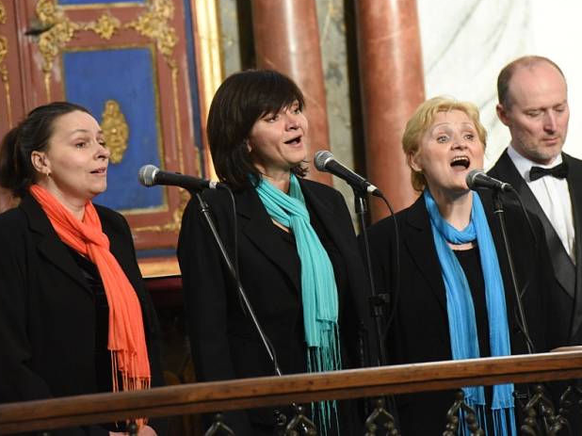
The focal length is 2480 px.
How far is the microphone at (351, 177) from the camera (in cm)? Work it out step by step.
Edge pixels: (313, 157), (382, 194)
Real size across the line of sight: about 21.7 cm
Apparent size = sqrt((382 - 313)^2 + (194 - 157)^2) = 78 px
Distance from the camera = focal length * real size / apparent size = 2480 * 21.7 / 78 = 689.9 cm
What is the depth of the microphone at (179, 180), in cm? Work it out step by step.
Edge pixels: (138, 175), (220, 183)
Real size across the line of sight: about 22.7 cm
Apparent size = sqrt((220 - 138)^2 + (183 - 175)^2) = 82 px
Distance from the camera = focal length * real size / apparent size = 2480 * 22.7 / 82 = 686.5 cm
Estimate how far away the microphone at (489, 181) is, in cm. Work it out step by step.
Edge pixels: (466, 181), (510, 185)
Real size across the line of sight: about 13.3 cm
Apparent size = sqrt((510 - 466)^2 + (185 - 181)^2) = 44 px
Distance from the camera = focal length * real size / apparent size = 2480 * 13.3 / 44 = 749.6 cm
